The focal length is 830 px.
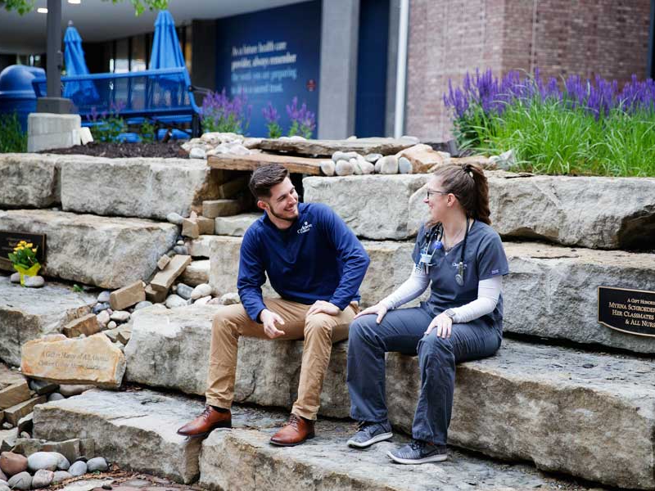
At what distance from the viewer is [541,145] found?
5075 millimetres

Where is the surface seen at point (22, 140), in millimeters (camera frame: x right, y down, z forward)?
(-3231, -1115, 8844)

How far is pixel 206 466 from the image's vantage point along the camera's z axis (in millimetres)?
3874

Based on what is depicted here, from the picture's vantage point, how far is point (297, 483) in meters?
3.45

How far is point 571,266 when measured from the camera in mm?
3914

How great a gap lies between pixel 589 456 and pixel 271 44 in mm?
13563

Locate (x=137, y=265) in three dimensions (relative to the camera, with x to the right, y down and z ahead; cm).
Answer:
(-134, 14, 587)

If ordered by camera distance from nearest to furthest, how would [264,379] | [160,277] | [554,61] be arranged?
[264,379]
[160,277]
[554,61]

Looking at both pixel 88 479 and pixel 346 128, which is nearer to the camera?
pixel 88 479

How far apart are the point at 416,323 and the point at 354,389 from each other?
1.29 feet

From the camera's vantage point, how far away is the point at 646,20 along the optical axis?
1241 cm

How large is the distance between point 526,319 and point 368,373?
0.98 metres

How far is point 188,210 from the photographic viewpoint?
6.15 m

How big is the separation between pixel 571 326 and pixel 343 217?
1.73 m

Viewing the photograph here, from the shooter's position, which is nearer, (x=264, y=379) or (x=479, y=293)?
(x=479, y=293)

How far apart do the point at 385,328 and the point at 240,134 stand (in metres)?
5.34

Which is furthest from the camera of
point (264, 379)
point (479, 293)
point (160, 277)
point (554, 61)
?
point (554, 61)

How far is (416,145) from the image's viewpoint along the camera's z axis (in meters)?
5.90

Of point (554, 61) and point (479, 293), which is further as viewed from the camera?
point (554, 61)

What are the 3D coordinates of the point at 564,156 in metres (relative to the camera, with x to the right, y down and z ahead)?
(1.43, -0.54, 5.00)

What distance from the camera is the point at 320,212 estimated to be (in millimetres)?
3938

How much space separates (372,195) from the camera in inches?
199

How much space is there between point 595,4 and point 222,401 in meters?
10.2
